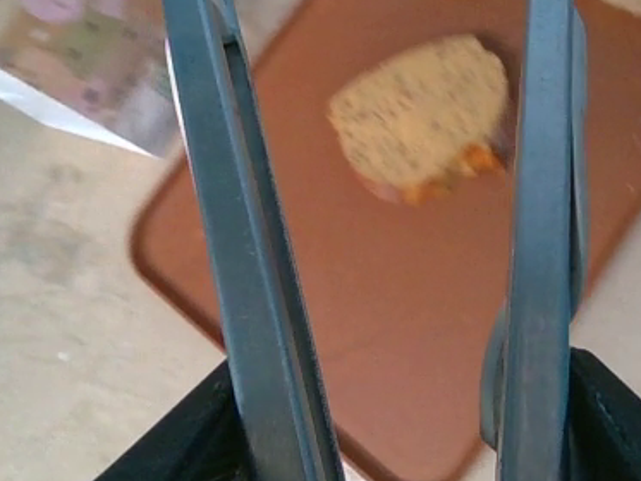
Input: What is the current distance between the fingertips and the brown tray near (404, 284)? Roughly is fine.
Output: That's about 0.31 m.
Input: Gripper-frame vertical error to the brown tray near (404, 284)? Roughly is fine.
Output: It's 0.18 m down.
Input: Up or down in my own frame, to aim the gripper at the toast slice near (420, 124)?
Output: Move the gripper down.
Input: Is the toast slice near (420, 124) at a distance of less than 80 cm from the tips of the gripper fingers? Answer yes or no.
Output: yes
